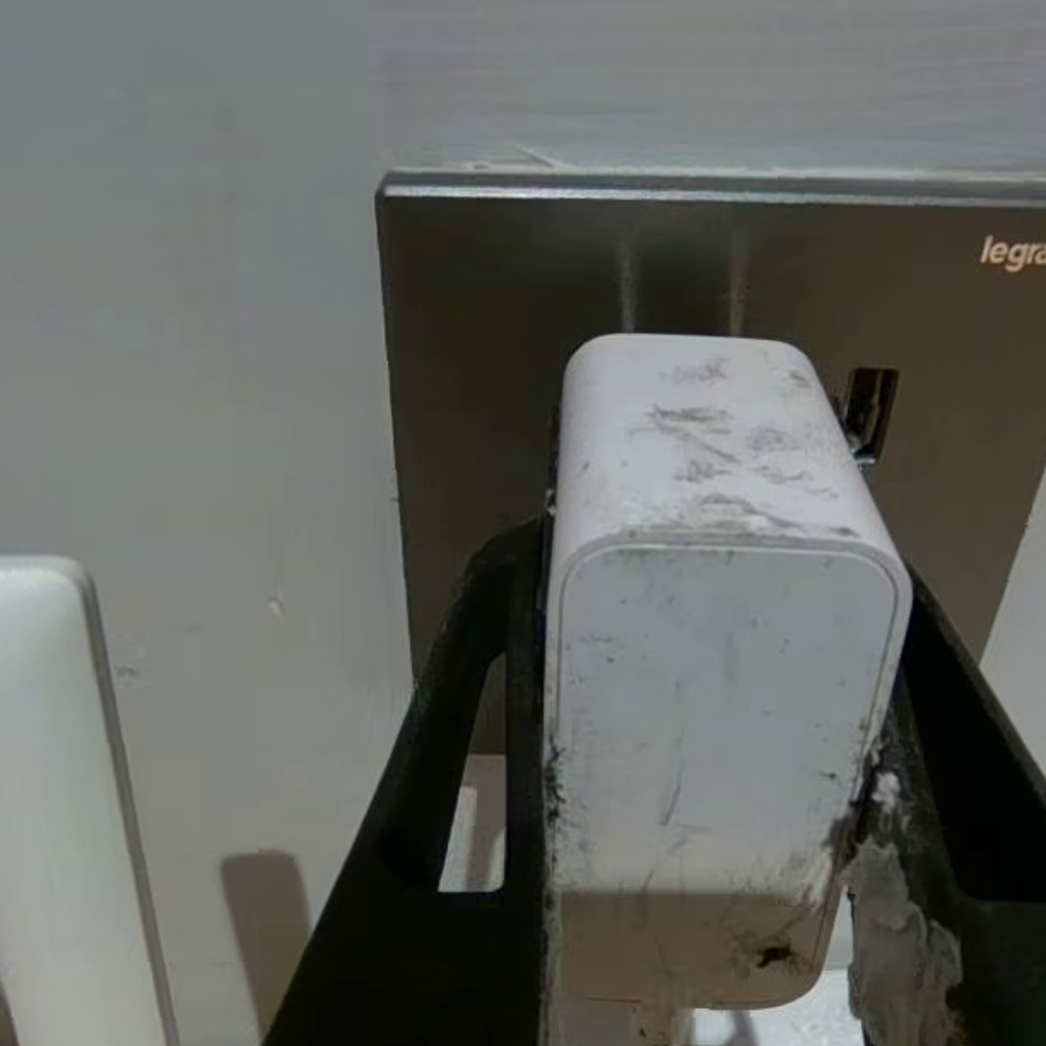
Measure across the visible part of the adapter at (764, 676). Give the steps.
True size ≈ 2.9 cm
Endpoints: (545, 671), (892, 680)
Size in the image = sqrt((892 - 545)^2 + (680 - 671)^2) = 347 px
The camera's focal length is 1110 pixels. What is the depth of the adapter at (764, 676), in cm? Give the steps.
Distance = focal length * true size / size in the image = 1110 * 2.9 / 347 = 9.3 cm
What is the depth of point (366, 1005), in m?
0.07
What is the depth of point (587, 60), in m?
0.12
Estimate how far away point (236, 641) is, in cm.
17.1
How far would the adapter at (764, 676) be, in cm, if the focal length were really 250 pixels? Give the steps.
Distance = focal length * true size / size in the image = 250 * 2.9 / 347 = 2.1 cm
